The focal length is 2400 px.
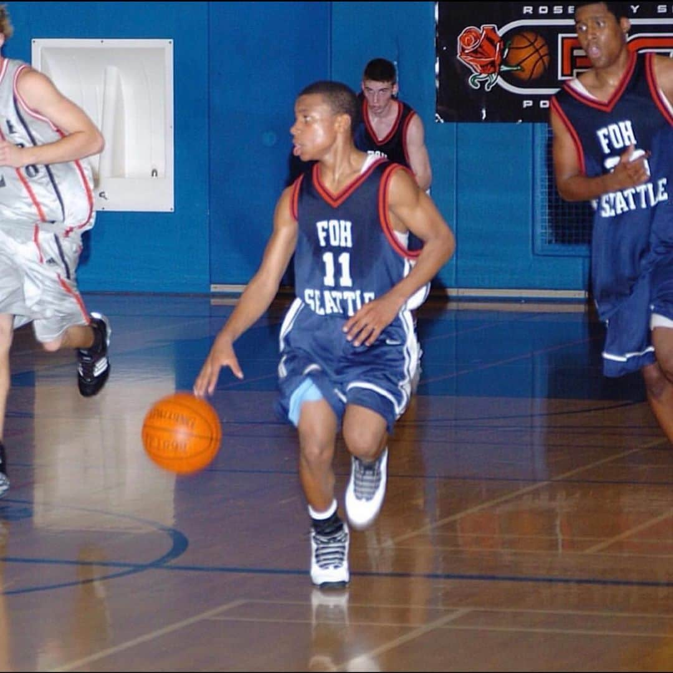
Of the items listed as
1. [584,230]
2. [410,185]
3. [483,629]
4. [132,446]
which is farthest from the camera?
[584,230]

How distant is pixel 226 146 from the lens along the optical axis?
22.8 m

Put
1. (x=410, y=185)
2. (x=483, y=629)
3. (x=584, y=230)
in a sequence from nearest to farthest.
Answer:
(x=483, y=629) < (x=410, y=185) < (x=584, y=230)

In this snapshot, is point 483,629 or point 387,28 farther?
point 387,28

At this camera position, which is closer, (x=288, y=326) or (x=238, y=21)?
(x=288, y=326)

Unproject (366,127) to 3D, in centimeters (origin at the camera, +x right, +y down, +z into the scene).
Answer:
(19, -130, 1488)

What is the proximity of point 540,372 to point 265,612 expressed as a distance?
8.25 meters

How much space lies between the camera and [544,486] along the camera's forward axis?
987cm

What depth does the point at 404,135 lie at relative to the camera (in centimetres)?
1470

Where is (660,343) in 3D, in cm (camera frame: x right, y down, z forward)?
(124, 3, 915)

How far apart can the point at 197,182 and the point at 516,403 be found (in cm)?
1000

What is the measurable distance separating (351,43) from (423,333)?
4.82 meters

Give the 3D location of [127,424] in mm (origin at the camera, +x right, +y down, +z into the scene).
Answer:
(-1064, 446, 12192)

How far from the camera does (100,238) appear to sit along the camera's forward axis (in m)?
23.2

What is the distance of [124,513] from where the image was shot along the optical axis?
9089 mm

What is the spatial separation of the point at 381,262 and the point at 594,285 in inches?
74.0

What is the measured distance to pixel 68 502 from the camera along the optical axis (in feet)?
30.8

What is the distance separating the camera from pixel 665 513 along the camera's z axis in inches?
359

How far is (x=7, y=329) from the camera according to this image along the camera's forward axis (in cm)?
977

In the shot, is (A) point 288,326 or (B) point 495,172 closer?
(A) point 288,326

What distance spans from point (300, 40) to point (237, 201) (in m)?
1.66

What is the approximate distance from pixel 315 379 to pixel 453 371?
764 cm

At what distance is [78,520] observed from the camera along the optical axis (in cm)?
891
